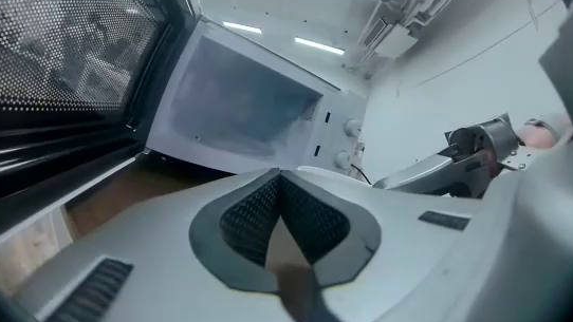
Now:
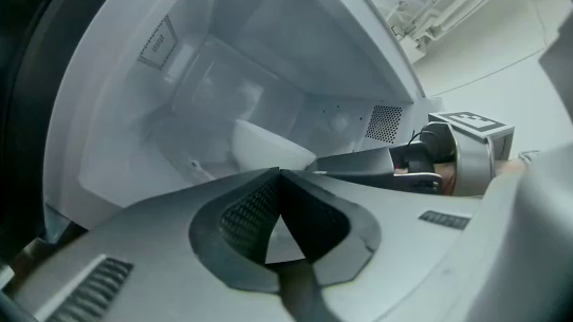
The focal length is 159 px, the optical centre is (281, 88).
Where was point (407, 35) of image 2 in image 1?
[398, 23]
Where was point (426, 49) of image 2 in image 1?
[418, 34]
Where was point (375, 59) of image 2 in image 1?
[280, 76]
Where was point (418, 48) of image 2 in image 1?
[410, 34]
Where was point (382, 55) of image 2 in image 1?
[280, 74]
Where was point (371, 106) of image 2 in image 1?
[304, 99]
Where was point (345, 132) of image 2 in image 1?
[291, 117]
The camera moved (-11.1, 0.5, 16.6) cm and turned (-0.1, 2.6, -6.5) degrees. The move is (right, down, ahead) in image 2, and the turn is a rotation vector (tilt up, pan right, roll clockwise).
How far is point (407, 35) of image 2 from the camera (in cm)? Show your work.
Match in image 1: (398, 23)
Lens distortion: too large to triangulate
Depth by eye ~ 214.5 cm
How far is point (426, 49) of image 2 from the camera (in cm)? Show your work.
Match in image 1: (418, 34)
Lens distortion: too large to triangulate
Depth by eye ~ 211.8 cm
